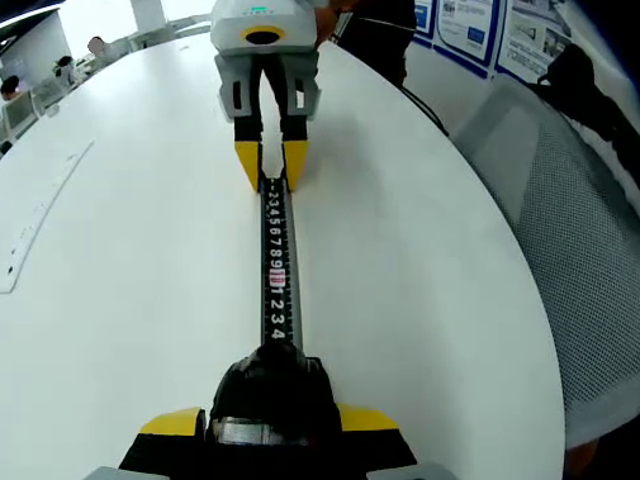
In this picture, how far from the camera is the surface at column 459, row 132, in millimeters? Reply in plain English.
Close to 372 mm.
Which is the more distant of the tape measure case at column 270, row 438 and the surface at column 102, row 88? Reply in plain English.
Probably the surface at column 102, row 88.
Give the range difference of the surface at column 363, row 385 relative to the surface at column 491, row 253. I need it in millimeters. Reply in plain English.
Something like -82 mm.
